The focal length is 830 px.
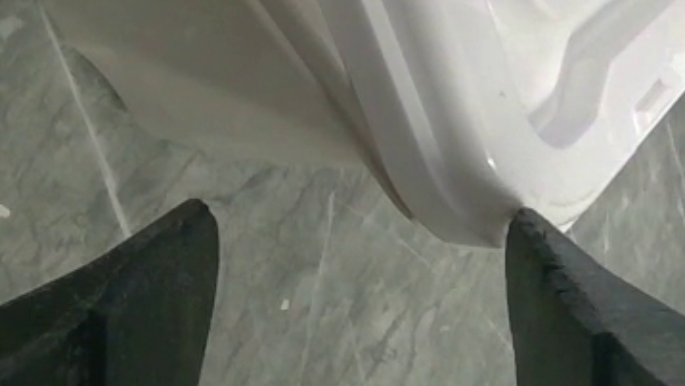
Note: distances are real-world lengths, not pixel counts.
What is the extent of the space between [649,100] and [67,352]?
14.2 cm

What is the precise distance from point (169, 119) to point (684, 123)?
375 mm

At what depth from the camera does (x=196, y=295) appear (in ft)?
0.45

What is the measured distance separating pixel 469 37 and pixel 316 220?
0.605ft

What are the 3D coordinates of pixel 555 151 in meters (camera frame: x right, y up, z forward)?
(0.042, 0.008, 0.161)

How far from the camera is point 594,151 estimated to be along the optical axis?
169 mm

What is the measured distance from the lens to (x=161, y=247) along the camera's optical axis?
119 mm

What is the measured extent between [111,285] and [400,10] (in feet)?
0.21

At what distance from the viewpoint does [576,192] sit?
165 millimetres

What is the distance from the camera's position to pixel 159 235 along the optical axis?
0.13m

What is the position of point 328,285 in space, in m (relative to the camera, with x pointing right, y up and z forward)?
(-0.005, -0.035, 0.324)

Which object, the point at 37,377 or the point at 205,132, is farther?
the point at 205,132

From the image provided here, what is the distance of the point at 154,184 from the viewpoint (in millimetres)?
277

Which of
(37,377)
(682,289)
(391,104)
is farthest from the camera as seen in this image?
(682,289)

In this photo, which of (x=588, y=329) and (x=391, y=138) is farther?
(x=391, y=138)

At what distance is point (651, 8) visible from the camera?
0.19 m

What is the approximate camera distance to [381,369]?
34.2 centimetres

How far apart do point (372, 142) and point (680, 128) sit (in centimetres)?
40.2

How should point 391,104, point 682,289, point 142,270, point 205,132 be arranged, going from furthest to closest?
point 682,289
point 205,132
point 391,104
point 142,270

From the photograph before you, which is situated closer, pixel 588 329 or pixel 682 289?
pixel 588 329

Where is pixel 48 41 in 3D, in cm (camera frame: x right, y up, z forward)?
(-8.9, 4.7, 25.4)

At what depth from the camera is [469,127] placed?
0.15m

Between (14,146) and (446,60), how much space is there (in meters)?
0.16
